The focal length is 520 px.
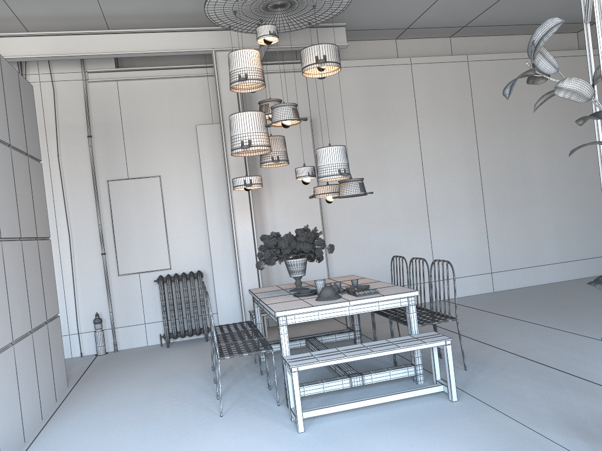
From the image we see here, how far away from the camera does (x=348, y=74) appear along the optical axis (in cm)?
799

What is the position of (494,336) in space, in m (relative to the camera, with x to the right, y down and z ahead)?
(2.11, 1.21, 5.69)

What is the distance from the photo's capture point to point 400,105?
26.8 feet

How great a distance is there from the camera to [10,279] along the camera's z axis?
4.18 meters

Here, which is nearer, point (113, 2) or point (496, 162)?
point (113, 2)

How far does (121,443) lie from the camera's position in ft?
12.6

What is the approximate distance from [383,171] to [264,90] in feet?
7.18

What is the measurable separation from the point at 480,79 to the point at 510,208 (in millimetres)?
2166

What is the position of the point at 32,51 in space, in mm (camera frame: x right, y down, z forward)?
(-3319, -2156, 6448)

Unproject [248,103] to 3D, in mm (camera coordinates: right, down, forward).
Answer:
(-764, -1791, 7654)

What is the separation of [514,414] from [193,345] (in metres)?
4.47

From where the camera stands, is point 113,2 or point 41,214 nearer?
point 41,214

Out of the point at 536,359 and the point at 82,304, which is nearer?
the point at 536,359

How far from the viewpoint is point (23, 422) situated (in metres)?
4.12

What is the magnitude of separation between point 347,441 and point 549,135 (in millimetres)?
7178

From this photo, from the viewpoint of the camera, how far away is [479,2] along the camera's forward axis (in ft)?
24.5

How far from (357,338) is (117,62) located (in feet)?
17.1

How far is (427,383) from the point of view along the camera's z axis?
4395 mm

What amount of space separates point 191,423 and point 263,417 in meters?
0.57

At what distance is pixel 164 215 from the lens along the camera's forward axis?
7.34 meters

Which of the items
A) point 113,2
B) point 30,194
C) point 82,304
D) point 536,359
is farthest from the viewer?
point 82,304

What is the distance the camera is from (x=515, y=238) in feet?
28.1

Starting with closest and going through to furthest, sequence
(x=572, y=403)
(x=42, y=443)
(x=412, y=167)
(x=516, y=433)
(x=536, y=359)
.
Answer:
(x=516, y=433), (x=572, y=403), (x=42, y=443), (x=536, y=359), (x=412, y=167)
